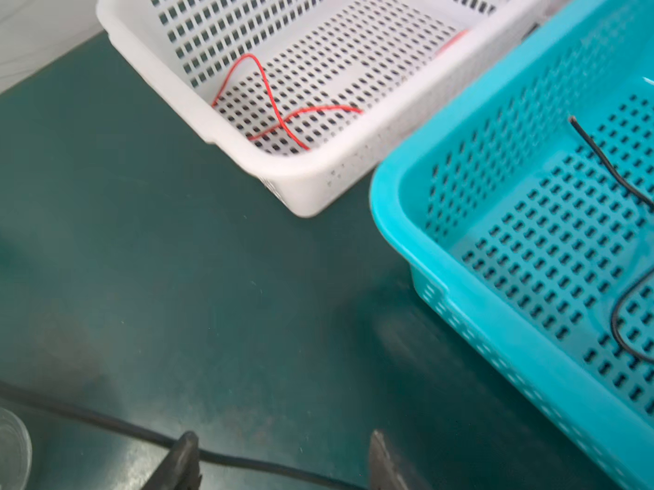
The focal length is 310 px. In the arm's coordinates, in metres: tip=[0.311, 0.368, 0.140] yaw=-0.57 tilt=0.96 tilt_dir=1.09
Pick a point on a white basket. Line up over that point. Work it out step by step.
White basket: pixel (353, 53)
Where the gripper would land: (304, 448)
Error right in the image ≈ 0.069 m
Error up in the image ≈ 0.350 m
Image right, in the arm's axes = (cos(yaw), sin(yaw)) = (cos(-0.57), sin(-0.57)) = (0.842, -0.540)
Image up, in the arm's axes = (-sin(yaw), cos(yaw)) = (0.540, 0.842)
Move = error right × image right + error up × image up = 0.069 × (0.842, -0.540) + 0.350 × (0.540, 0.842) = (0.247, 0.257) m
New position = tip + move = (0.311, 0.368) + (0.247, 0.257) = (0.558, 0.625) m
Length of the move = √(0.247² + 0.257²) = 0.356 m
Lined up already (within 0.02 m)? 0.356 ≥ 0.02, so no
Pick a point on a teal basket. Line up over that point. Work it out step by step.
Teal basket: pixel (524, 239)
Where the gripper would land: (304, 448)
Error right in the image ≈ 0.169 m
Error up in the image ≈ 0.126 m
Image right, in the arm's axes = (cos(yaw), sin(yaw)) = (cos(-0.57), sin(-0.57)) = (0.842, -0.540)
Image up, in the arm's axes = (-sin(yaw), cos(yaw)) = (0.540, 0.842)
Move = error right × image right + error up × image up = 0.169 × (0.842, -0.540) + 0.126 × (0.540, 0.842) = (0.210, 0.015) m
New position = tip + move = (0.311, 0.368) + (0.210, 0.015) = (0.521, 0.383) m
Length of the move = √(0.210² + 0.015²) = 0.211 m
Lined up already (within 0.02 m)? 0.211 ≥ 0.02, so no
